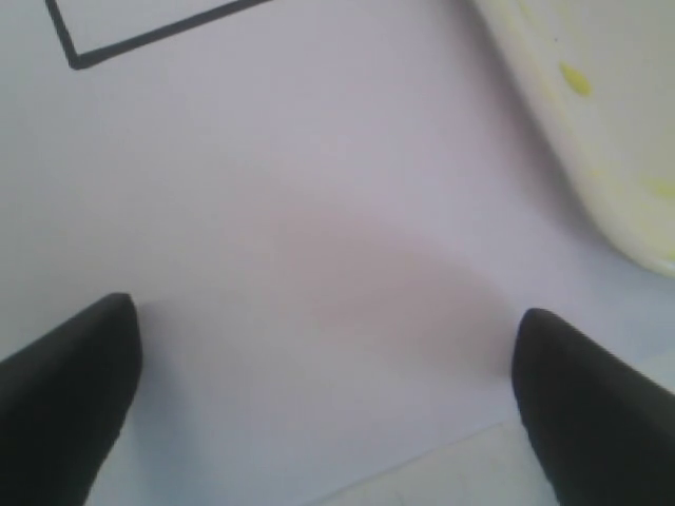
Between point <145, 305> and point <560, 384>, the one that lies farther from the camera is point <145, 305>.
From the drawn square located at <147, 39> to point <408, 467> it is 0.127 m.
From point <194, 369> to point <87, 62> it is 0.083 m.
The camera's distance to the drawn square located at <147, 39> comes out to 0.135 m.
